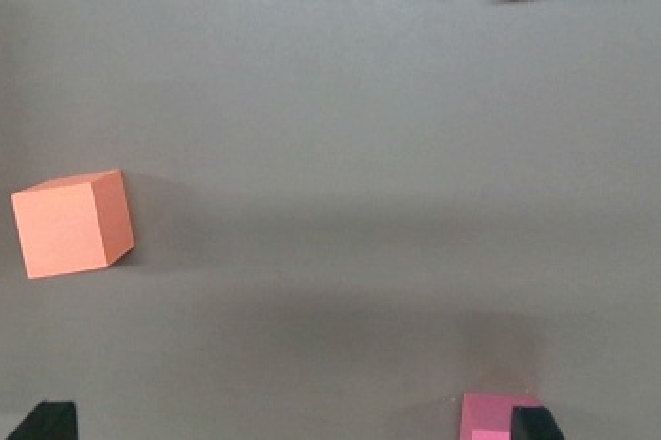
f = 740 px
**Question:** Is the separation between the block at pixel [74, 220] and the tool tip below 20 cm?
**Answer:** no

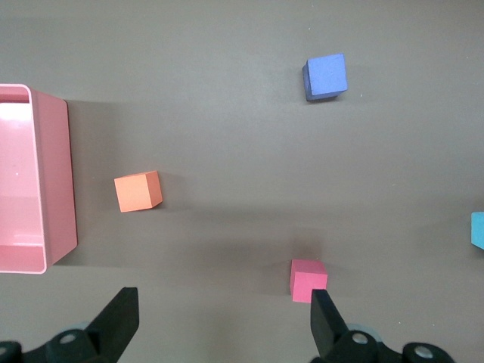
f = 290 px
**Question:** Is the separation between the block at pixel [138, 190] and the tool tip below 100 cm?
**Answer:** yes

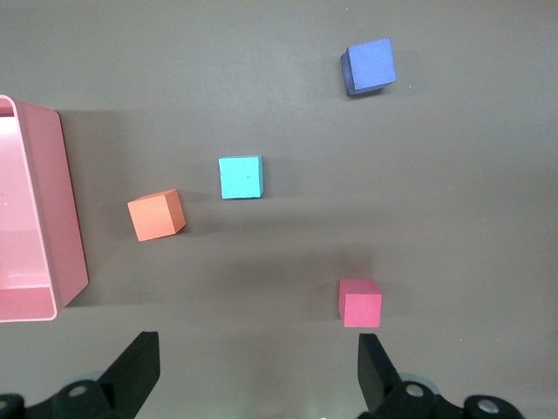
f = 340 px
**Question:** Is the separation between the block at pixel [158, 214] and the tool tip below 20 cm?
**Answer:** no

